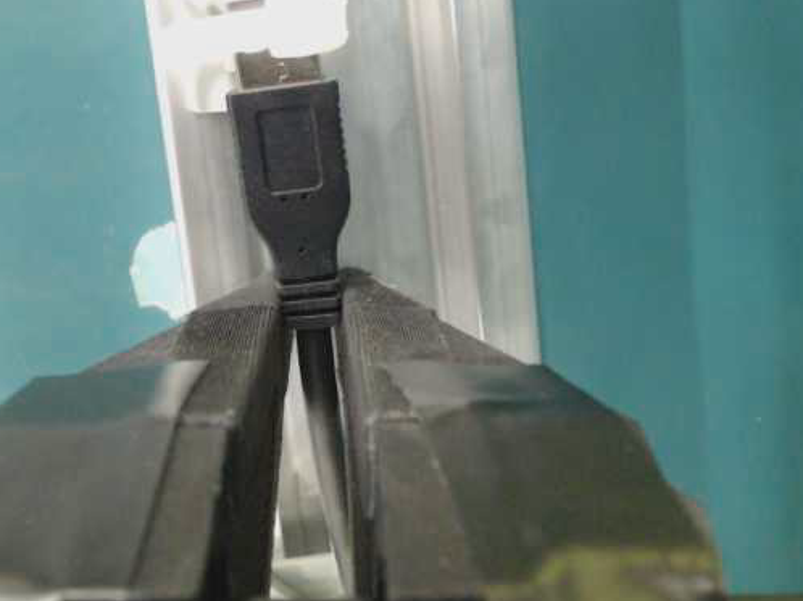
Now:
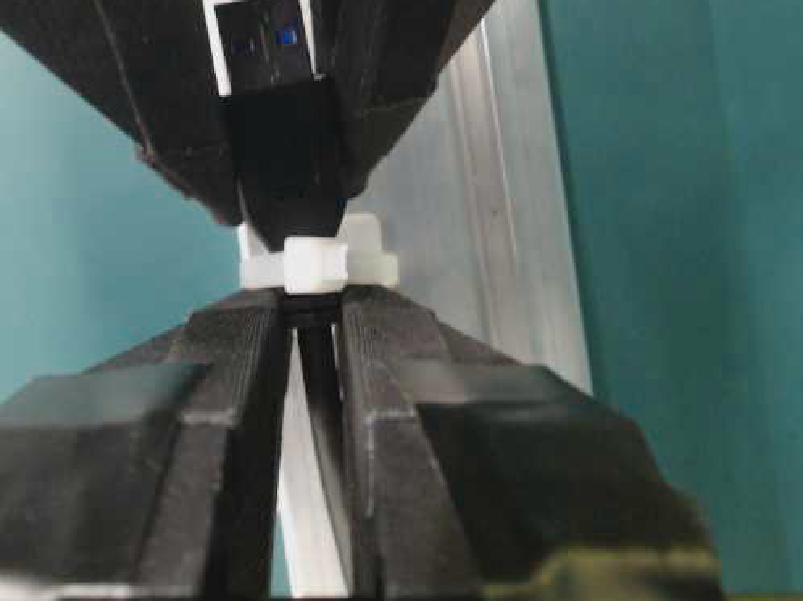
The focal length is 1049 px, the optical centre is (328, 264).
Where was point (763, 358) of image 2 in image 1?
[691, 177]
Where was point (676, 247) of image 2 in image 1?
[612, 55]
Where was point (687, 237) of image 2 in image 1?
[625, 45]
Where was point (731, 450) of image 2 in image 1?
[651, 271]
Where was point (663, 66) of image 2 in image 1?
out of view
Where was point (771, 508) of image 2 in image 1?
[685, 331]
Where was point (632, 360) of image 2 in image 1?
[559, 174]
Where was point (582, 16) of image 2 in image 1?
out of view
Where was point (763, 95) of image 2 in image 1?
out of view
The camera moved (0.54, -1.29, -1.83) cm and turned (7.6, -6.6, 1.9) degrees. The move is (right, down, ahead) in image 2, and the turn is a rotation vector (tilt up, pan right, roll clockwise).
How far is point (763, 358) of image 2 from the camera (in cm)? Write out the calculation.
In image 1: (691, 177)
Lens distortion: small
Corrected for the turn = (691, 177) rotated by (-7.6, 6.6, -1.9) degrees = (830, 301)
Shift in x = 830 - 763 = 67 px
Pixels from centre = 830 - 328 = 502 px
Depth = (focal length * move right - pixels from centre * move ahead) / shift = (1049 * 0.54 - 502 * (-1.83)) / 67 = (566.46 - (-918.66)) / 67 = 1485.12 / 67 = 22.2 cm
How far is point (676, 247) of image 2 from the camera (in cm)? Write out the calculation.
In image 1: (612, 55)
Lens distortion: small
Corrected for the turn = (612, 55) rotated by (-7.6, 6.6, -1.9) degrees = (735, 180)
Shift in y = 180 - 247 = -67 px
Pixels from centre = 180 - 264 = -84 px
Depth = (focal length * move down - pixels from centre * move ahead) / shift = (1049 * (-1.29) - (-84) * (-1.83)) / (-67) = (-1353.21 - 153.72) / (-67) = -1506.93 / (-67) = 22.5 cm
